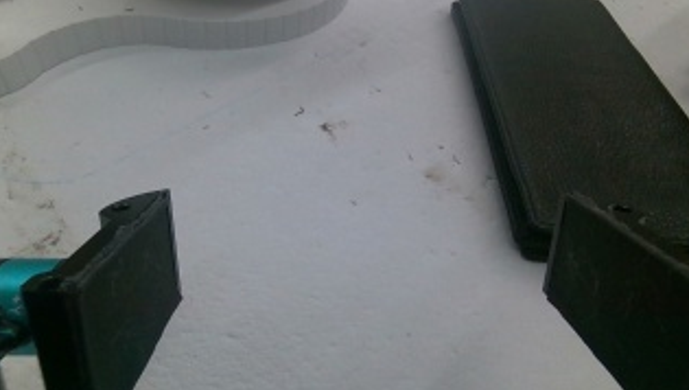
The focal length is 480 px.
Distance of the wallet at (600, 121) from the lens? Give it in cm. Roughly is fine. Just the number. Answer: 22
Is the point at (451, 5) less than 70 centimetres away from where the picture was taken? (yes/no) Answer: yes
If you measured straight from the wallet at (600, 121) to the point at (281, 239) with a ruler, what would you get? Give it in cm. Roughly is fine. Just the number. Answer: 15
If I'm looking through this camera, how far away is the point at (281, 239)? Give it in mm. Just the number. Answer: 171
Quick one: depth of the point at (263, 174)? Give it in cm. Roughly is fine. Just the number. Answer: 19
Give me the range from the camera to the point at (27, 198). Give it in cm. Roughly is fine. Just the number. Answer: 17
